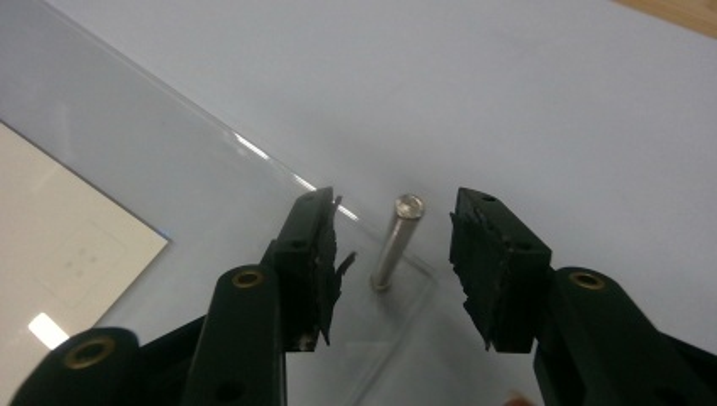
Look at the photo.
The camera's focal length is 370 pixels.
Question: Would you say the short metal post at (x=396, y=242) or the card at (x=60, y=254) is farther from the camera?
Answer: card

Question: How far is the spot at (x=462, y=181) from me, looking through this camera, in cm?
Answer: 15.7

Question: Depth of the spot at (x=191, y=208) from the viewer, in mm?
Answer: 151

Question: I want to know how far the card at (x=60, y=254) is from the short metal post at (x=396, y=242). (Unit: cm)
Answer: 13.2

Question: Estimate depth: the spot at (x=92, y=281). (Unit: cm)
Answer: 13.7

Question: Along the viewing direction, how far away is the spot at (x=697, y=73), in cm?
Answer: 18.5

